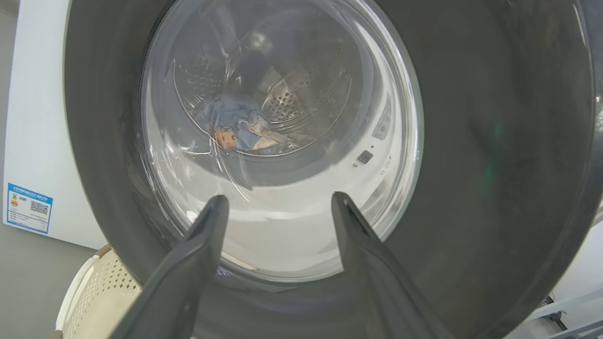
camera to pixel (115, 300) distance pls 0.461 metres
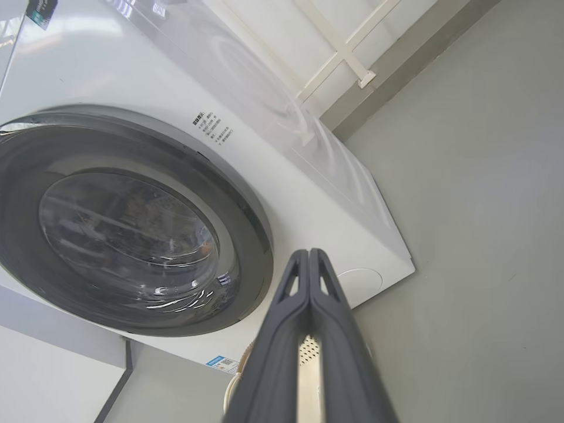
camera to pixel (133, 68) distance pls 0.329 metres
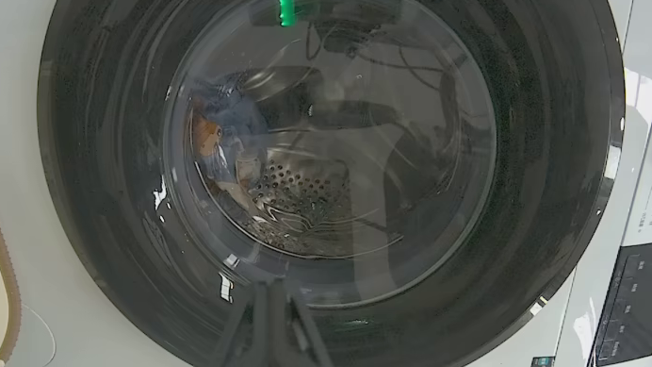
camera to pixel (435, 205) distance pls 0.432 metres
